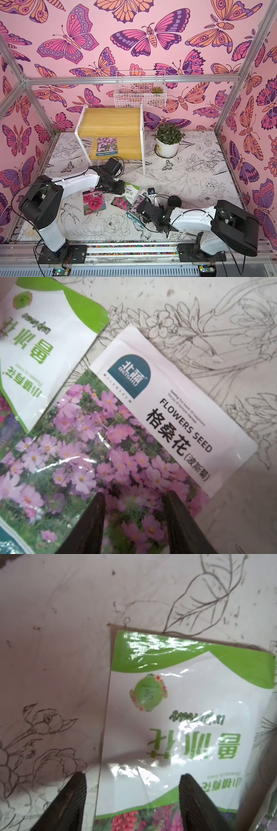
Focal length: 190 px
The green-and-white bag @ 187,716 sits 2in from the gripper's fingertips.
